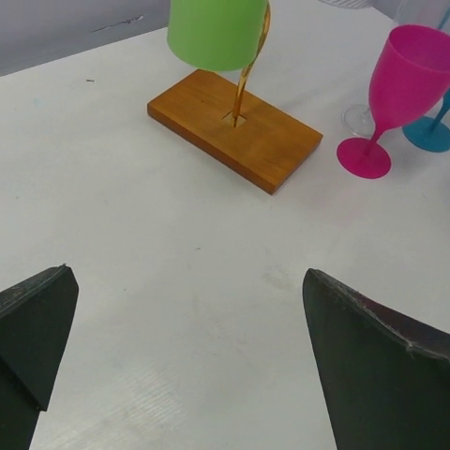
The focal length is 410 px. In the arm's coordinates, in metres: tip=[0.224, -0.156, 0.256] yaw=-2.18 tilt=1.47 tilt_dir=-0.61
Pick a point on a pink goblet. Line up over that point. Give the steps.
Pink goblet: at (417, 67)
Where the gripper would land: (177, 405)
Offset right in the picture ≈ 0.221 m
Offset up in the picture ≈ 0.287 m
Picture right, in the arm's axes = (cos(yaw), sin(yaw)) = (cos(-2.18), sin(-2.18)) = (-0.572, -0.820)
Picture up, in the arm's axes = (-sin(yaw), cos(yaw)) = (0.820, -0.572)
Move = offset right · picture right + offset up · picture up = 0.221 · (-0.572, -0.820) + 0.287 · (0.820, -0.572) = (0.109, -0.345) m
Goal = tip + move = (0.224, -0.156) + (0.109, -0.345) = (0.333, -0.501) m
Length of the move = √(0.109² + (-0.345)²) = 0.362 m
Lined up to begin with (within 0.02 m)? 0.362 ≥ 0.02, so no
